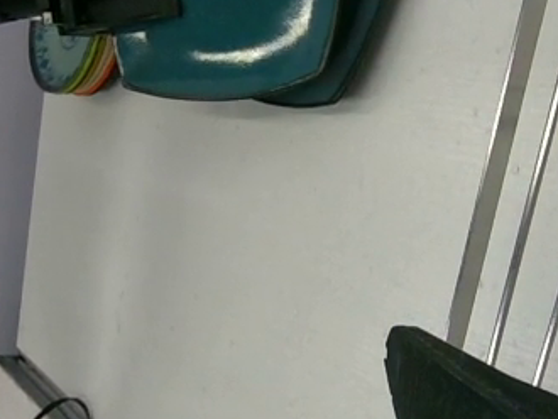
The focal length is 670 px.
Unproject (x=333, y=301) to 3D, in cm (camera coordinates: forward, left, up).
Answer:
(45.1, -3.6, -6.2)

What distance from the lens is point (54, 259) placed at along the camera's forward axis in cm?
78.0

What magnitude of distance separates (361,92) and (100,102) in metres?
0.364

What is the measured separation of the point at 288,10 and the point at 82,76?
30.2cm

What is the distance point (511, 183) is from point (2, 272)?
72.4cm

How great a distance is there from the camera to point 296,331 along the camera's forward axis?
1.558ft

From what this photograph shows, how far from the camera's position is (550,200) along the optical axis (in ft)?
1.157

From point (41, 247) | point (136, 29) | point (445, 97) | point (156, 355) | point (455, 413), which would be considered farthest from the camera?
point (41, 247)

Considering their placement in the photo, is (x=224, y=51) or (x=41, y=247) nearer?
(x=224, y=51)

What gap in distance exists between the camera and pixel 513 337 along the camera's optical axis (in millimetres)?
361

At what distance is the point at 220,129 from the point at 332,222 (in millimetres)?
147

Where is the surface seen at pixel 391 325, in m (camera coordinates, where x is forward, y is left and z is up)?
(0.417, -0.068, -0.071)

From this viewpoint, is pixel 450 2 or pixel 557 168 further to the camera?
pixel 450 2

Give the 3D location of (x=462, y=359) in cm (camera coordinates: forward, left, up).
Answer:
(12.2, -3.2, -2.7)

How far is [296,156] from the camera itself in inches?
19.12

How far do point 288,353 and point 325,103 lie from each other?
177 mm

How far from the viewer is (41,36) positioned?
71.1cm

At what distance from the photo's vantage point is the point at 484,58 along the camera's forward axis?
0.384m

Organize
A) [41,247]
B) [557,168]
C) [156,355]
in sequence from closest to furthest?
[557,168] < [156,355] < [41,247]

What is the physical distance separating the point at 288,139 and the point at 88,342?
361 millimetres

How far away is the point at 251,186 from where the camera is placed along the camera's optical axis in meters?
0.520

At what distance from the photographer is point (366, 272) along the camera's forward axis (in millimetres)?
434

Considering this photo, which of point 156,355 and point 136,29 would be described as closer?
point 136,29
